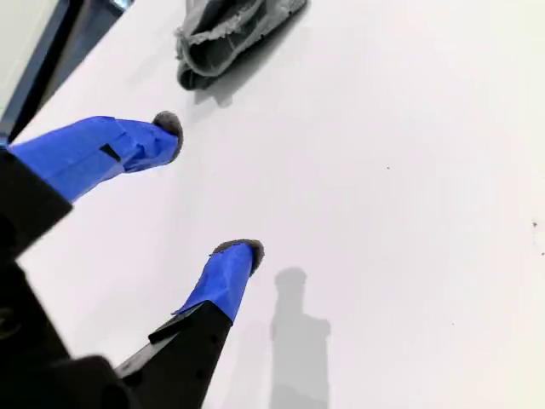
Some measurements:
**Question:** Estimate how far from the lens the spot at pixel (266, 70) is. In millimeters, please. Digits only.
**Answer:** 254

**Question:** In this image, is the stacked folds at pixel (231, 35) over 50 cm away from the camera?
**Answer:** nope

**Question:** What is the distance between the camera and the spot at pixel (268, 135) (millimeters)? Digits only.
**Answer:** 231

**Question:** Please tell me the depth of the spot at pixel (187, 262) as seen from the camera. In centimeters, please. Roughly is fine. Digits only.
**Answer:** 24

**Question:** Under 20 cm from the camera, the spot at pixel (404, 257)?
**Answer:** yep

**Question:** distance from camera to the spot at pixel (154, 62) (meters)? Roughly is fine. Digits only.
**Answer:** 0.39

